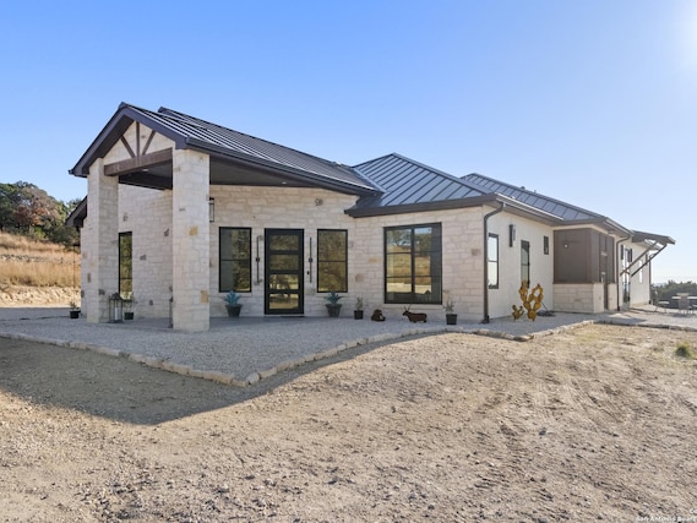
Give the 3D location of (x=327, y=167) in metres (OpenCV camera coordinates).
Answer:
(-0.64, -2.92, 13.81)

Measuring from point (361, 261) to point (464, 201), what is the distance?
3285 mm

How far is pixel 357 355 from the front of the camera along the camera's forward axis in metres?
6.35

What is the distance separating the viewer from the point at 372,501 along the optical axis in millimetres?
2635

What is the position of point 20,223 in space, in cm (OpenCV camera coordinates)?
(-2307, -267, 3144)

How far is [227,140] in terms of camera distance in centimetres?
1014

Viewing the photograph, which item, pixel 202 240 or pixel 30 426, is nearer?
pixel 30 426

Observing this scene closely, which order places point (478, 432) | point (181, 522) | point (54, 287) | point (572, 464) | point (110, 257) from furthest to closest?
point (54, 287) > point (110, 257) > point (478, 432) > point (572, 464) > point (181, 522)

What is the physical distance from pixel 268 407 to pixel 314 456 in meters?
1.23

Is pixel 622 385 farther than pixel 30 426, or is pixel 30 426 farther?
pixel 622 385

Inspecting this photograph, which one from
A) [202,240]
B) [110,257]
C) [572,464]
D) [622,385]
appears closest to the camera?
[572,464]

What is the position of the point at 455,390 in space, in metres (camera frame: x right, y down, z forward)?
(1.21, 1.45, 5.05)

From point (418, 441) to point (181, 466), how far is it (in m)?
1.80

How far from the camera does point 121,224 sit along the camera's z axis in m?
13.6

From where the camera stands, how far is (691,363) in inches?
277

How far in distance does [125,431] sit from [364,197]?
1006cm

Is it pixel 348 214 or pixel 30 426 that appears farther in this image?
pixel 348 214

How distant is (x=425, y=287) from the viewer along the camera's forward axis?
37.4 feet

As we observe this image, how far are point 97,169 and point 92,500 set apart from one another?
32.5ft

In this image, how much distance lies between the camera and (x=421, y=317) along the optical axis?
419 inches

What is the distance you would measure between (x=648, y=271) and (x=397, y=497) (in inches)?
939

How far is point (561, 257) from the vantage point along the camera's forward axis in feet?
49.8

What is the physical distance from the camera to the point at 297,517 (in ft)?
8.01
